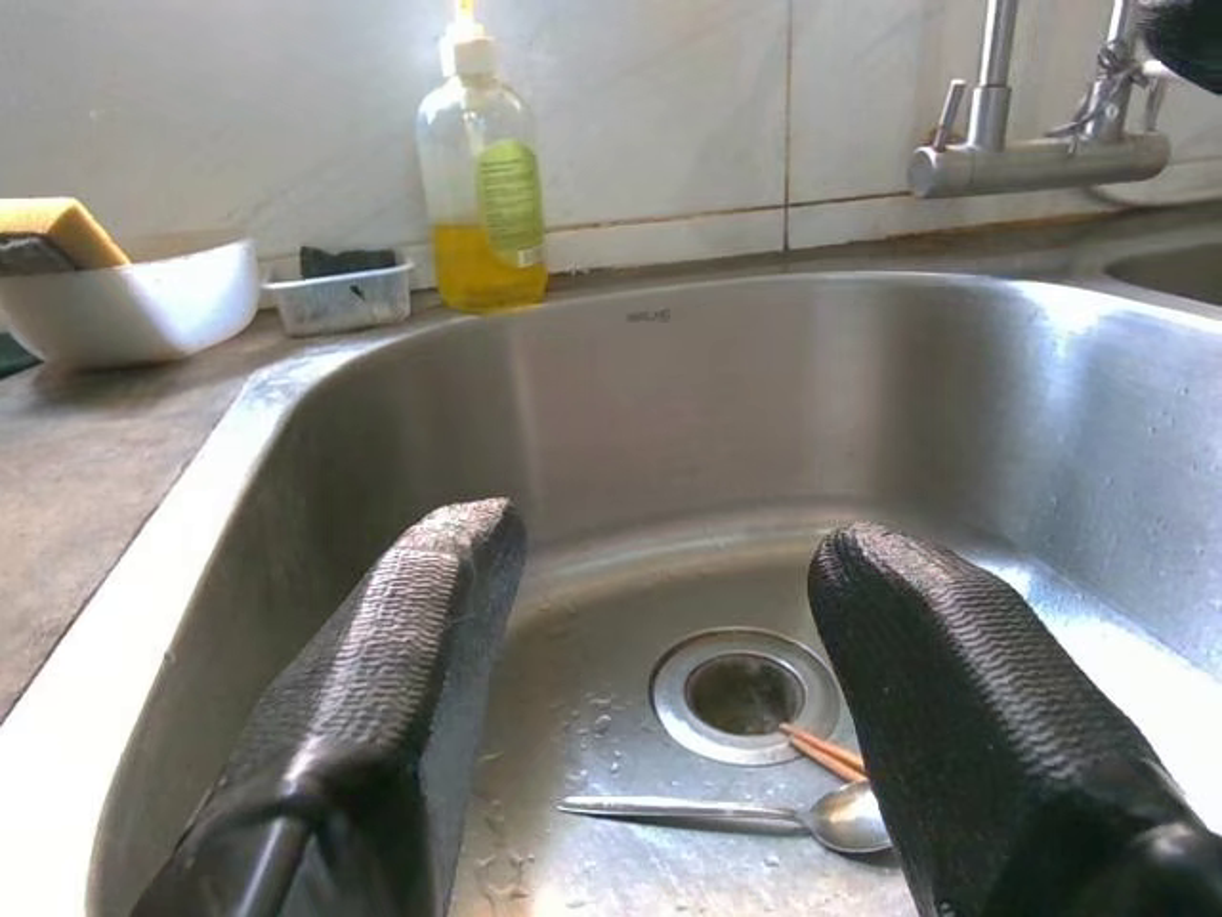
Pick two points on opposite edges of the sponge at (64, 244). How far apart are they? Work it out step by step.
Physical span ≈ 3.1 cm
Edge pixels: (64, 199), (64, 270)
Apparent span = 270 - 199 = 71 px
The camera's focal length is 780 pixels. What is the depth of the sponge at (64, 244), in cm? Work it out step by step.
Distance = focal length · physical span / apparent span = 780 · 3.1 / 71 = 34.1 cm
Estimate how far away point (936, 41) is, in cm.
52.2
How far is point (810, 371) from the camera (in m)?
0.510
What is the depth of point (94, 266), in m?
0.361
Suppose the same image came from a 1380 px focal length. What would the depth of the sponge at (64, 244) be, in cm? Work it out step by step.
Distance = focal length · physical span / apparent span = 1380 · 3.1 / 71 = 60.3 cm
